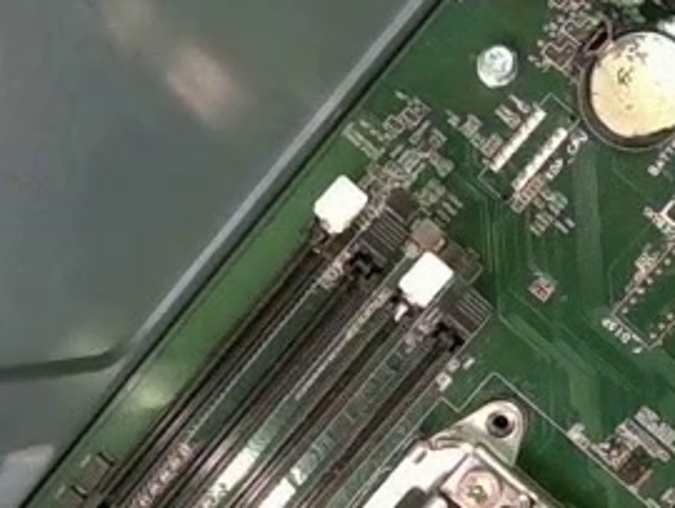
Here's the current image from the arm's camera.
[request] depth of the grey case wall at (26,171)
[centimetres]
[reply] 11.6 centimetres.
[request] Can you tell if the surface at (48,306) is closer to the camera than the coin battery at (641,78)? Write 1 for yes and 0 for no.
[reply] 1
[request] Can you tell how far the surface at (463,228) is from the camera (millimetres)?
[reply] 196 millimetres.
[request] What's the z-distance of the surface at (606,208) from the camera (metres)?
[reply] 0.192 metres.
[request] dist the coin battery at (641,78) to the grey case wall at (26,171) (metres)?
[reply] 0.119 metres.
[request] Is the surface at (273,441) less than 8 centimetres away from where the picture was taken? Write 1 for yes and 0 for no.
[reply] 0
